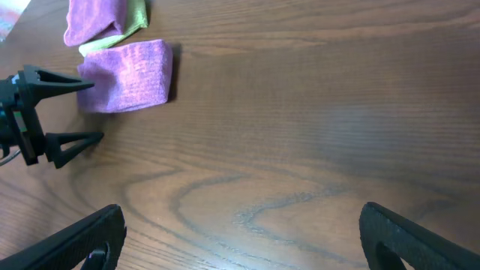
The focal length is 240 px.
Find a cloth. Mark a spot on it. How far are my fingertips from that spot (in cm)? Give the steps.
Where the fingertips would meet: pixel (237, 223), depth ≈ 9.5 cm
Cloth: pixel (127, 70), depth ≈ 37.9 cm
Ahead = object depth - fingertip depth = 37.9 - 9.5 = 28.4 cm
Right of the fingertips ≈ -17.2 cm
Down from the fingertips ≈ -13.4 cm
Total distance = √(ahead² + right² + down²) = √(28.4² + (-17.2)² + (-13.4)²) = 35.8 cm
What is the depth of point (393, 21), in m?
0.28
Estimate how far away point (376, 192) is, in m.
0.23
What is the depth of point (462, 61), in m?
0.24
